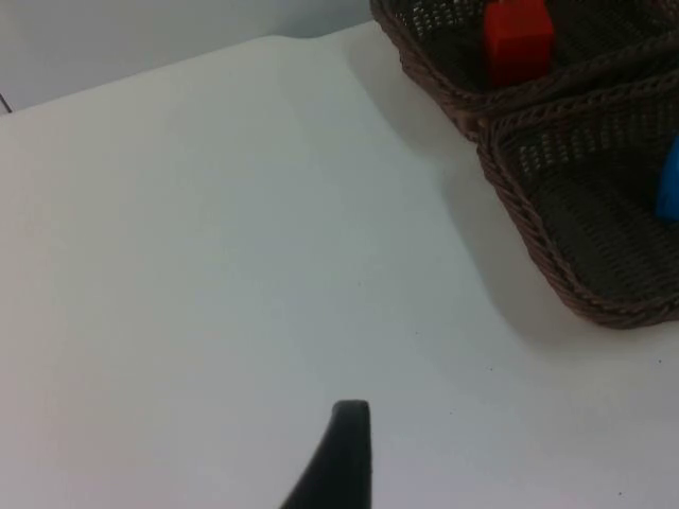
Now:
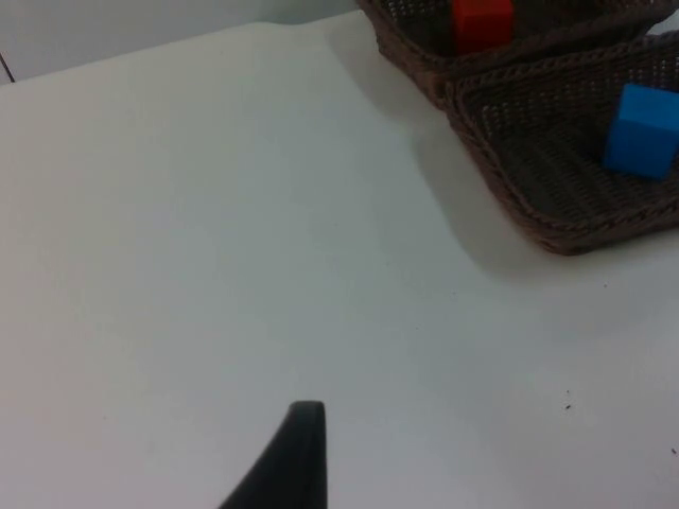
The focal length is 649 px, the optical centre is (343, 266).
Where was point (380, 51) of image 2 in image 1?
[403, 70]
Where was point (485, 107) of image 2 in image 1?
[523, 148]
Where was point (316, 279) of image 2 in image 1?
[339, 351]
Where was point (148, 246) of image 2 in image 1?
[157, 311]
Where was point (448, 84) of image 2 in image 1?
[481, 124]
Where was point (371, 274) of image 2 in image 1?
[399, 345]
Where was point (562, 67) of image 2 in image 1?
[611, 101]
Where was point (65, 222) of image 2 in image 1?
[68, 282]
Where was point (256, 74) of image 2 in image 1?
[269, 99]
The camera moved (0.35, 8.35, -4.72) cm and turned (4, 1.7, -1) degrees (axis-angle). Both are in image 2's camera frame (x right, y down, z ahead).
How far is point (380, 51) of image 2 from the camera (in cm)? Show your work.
In image 1: (403, 70)
Lens distortion: small
With the camera's turn undone = (403, 70) rotated by (-4, -1.7, 1) degrees = (386, 120)
Shift in y = 120 - 51 = 69 px
Pixels from centre = 120 - 266 = -146 px
Depth = (focal length * move down - pixels from centre * move ahead) / shift = (649 * 8.35 - (-146) * (-4.72)) / 69 = (5419.15 - 689.12) / 69 = 4730.03 / 69 = 68.6 cm
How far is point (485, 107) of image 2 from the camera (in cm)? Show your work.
In image 1: (523, 148)
Lens distortion: small
With the camera's turn undone = (523, 148) rotated by (-4, -1.7, 1) degrees = (502, 198)
Shift in y = 198 - 107 = 91 px
Pixels from centre = 198 - 266 = -68 px
Depth = (focal length * move down - pixels from centre * move ahead) / shift = (649 * 8.35 - (-68) * (-4.72)) / 91 = (5419.15 - 320.96) / 91 = 5098.19 / 91 = 56.0 cm
